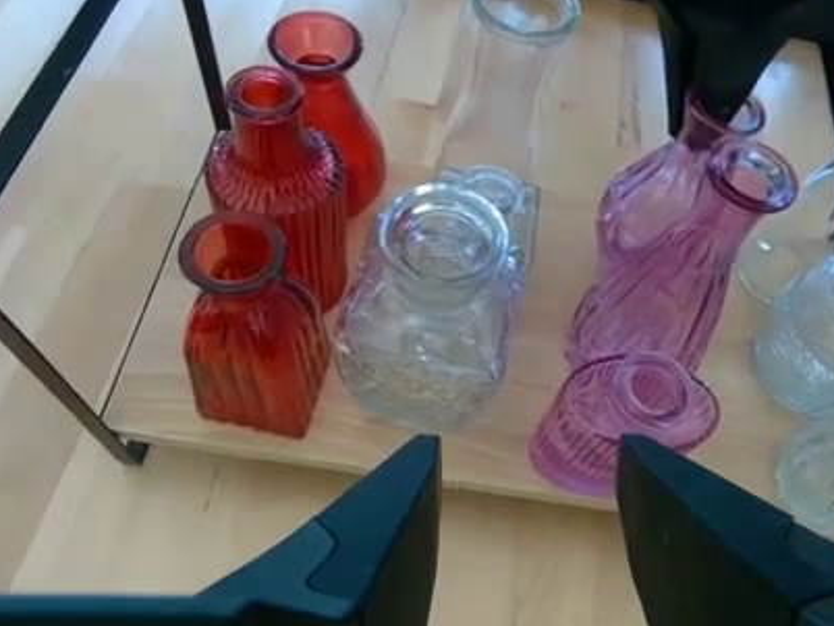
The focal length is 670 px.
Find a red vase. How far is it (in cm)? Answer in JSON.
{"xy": [314, 40], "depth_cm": 31.3}
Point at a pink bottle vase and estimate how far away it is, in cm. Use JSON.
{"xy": [650, 309], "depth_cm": 31.2}
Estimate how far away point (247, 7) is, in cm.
53.3
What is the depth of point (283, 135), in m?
0.259
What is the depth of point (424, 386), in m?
0.265
